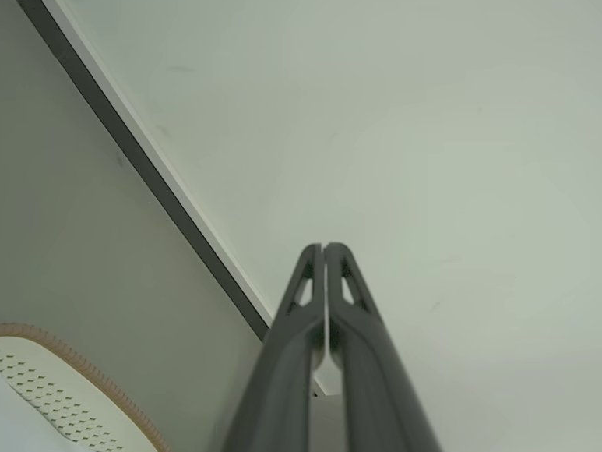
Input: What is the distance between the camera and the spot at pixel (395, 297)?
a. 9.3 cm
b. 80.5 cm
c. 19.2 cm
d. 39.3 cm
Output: b
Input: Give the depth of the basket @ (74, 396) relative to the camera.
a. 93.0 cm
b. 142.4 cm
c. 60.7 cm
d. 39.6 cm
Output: d
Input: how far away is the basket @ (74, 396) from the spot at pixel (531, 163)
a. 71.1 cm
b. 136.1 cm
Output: a
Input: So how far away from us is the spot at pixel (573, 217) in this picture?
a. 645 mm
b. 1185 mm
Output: a
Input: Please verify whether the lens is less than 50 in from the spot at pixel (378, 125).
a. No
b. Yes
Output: b
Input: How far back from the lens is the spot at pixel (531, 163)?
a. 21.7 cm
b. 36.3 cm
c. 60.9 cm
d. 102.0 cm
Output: c
